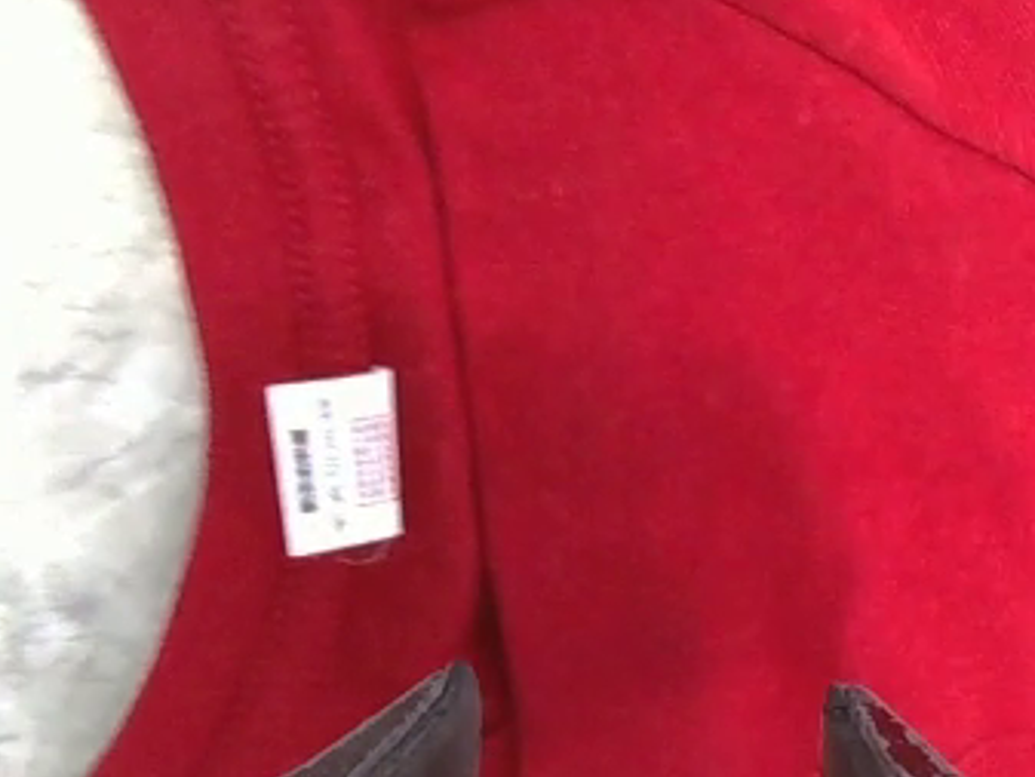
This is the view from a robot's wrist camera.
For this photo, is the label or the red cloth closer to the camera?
The label
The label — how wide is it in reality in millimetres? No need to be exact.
18 millimeters
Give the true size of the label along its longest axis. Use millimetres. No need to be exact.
25 millimeters
